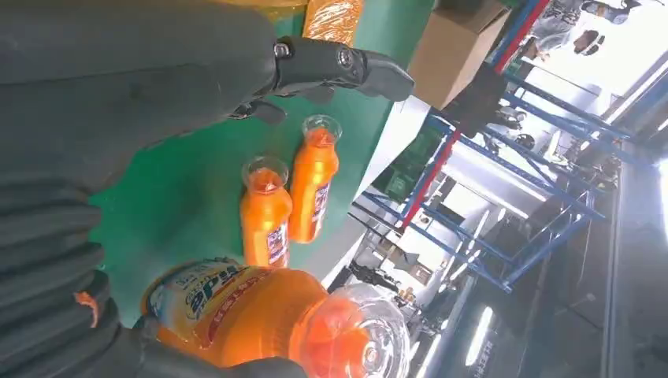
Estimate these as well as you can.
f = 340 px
Operator: Tell me if pixel x=153, y=222 is nearer to the camera than 23 cm. Yes or no?
Robot: No.
Operator: What depth does the camera see pixel x=454, y=30 at? Tell me briefly.
Robot: About 74.4 cm from the camera.
Operator: Estimate the true distance between pixel x=153, y=222 and pixel x=220, y=250. Tell me briefly.
Robot: They're about 18.4 cm apart.
Operator: is pixel x=220, y=250 closer than 20 cm to the camera
Yes or no?
Robot: No.
Operator: How far back is pixel x=326, y=165 relative to pixel x=157, y=203, as seen by the camera? Tell me briefly.
Robot: Close to 21.7 cm.
Operator: What is the distance between the camera and pixel x=567, y=279? Tell me briefly.
Robot: Pixel x=567, y=279 sits about 296.8 cm away.
Operator: distance from camera to pixel x=157, y=213? Tell me briefly.
Robot: Looks like 34.9 cm.
